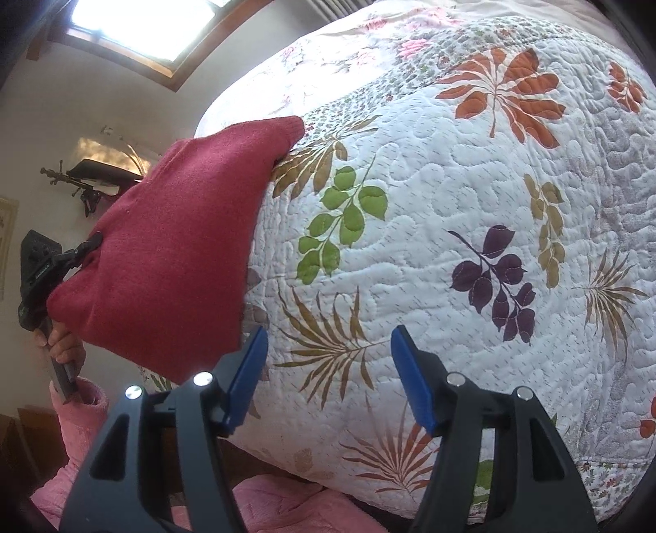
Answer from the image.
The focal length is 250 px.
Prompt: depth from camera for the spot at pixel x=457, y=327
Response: 14.9 cm

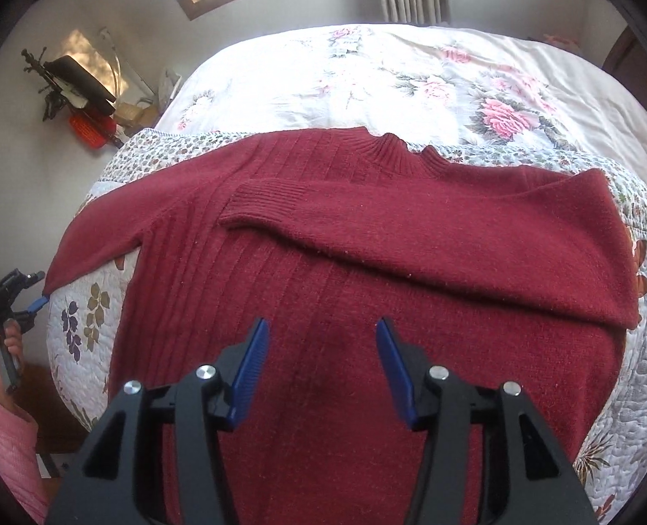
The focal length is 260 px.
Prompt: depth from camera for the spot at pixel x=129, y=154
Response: 40.7 cm

